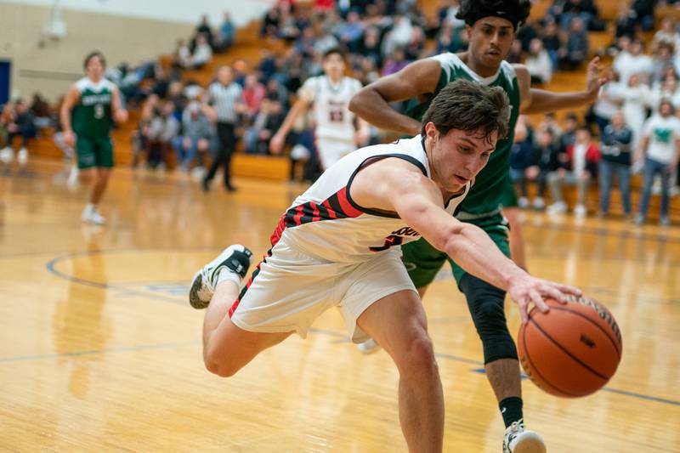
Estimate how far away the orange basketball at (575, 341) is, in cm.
276.0
